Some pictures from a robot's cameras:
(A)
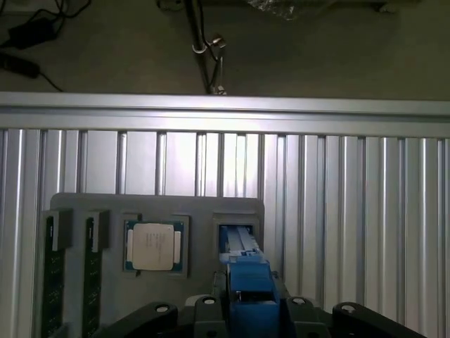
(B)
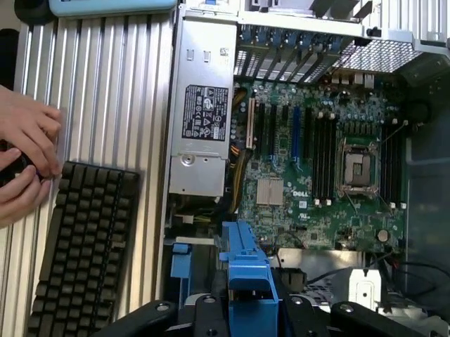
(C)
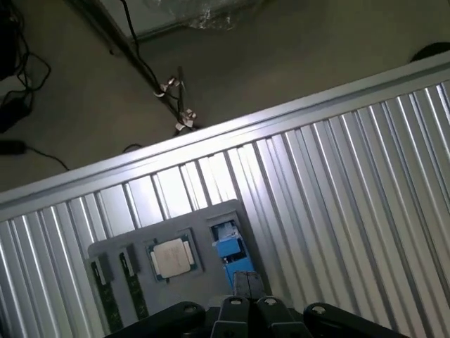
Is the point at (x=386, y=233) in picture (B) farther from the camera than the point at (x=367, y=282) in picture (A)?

yes

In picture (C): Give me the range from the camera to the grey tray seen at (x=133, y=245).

approx. 0.348 m

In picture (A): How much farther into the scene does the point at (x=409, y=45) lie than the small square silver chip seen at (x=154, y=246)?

approx. 0.874 m

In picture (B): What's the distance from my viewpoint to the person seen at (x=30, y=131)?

approx. 0.430 m

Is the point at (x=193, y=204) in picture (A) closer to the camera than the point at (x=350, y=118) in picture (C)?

yes

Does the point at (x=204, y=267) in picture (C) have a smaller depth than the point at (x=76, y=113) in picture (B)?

yes

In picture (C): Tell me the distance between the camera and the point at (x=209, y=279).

approx. 0.347 m

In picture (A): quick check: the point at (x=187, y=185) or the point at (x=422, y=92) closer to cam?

the point at (x=187, y=185)

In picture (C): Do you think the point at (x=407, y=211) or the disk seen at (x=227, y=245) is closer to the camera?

the disk seen at (x=227, y=245)

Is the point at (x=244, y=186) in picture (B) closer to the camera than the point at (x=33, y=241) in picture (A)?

no

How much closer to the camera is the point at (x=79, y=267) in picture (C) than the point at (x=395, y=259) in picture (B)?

0.121 m

